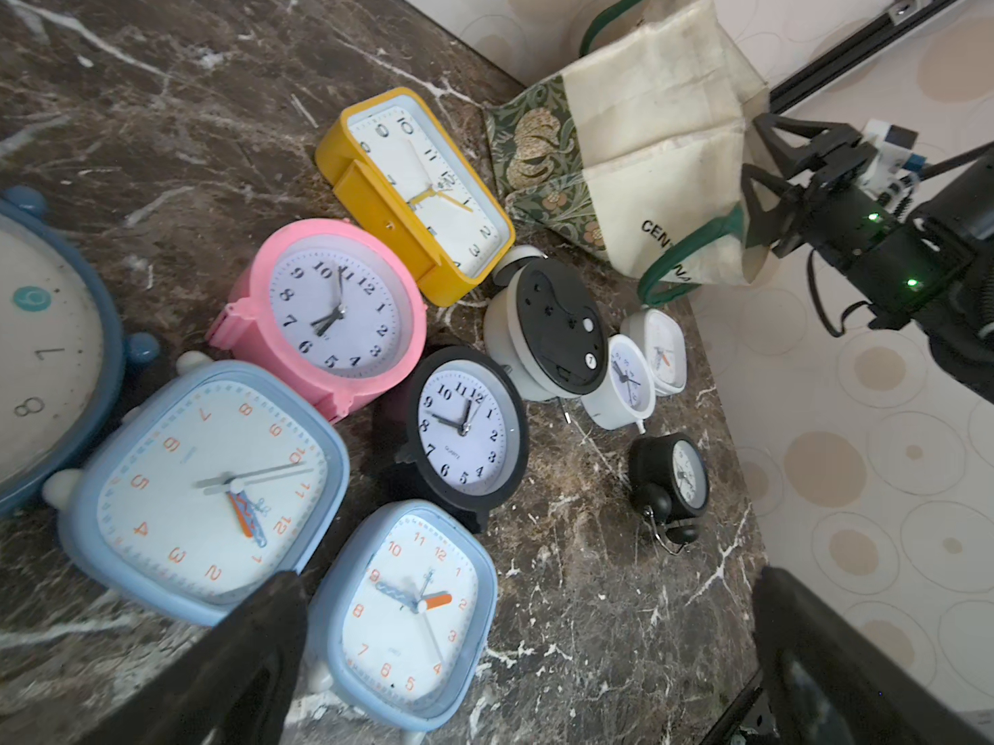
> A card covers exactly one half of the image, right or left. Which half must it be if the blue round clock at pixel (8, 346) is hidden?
left
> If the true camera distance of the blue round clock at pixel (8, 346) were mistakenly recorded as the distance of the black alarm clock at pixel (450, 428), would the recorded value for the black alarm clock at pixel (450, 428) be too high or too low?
too low
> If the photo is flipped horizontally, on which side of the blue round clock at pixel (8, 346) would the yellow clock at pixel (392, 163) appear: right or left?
left
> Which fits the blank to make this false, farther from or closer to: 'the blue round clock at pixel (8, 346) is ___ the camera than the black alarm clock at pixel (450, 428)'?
farther from
